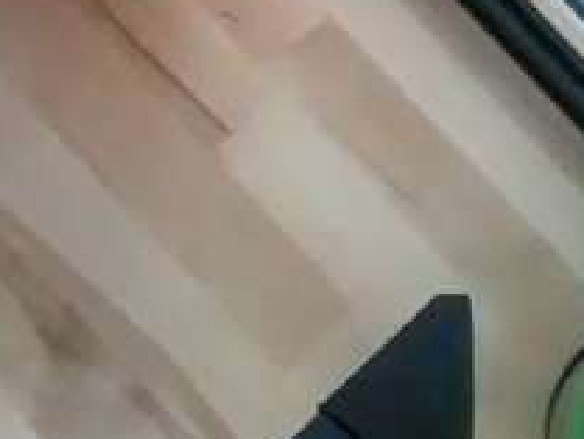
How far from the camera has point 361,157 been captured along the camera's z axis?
1.413ft

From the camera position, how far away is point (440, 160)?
1.413ft

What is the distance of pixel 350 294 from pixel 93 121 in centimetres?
13.9

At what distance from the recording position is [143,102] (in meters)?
0.43

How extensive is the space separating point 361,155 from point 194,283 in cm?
9.6

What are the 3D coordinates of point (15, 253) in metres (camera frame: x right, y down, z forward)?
(-0.115, 0.014, 0.422)

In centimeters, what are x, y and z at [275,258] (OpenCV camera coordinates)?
(-0.5, 1.7, 42.2)

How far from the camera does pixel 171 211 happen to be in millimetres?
426

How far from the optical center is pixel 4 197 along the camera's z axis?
1.399ft

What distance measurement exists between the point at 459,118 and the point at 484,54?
0.04 m

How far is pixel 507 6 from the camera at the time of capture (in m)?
0.43

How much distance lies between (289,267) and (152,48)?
0.12 metres

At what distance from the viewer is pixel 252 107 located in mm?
435

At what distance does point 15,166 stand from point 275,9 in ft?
0.45

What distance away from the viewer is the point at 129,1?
0.44 metres

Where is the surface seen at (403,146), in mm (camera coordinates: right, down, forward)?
(54, -35, 432)

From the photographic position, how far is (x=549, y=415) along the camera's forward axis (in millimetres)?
408

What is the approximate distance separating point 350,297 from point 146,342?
0.09 metres
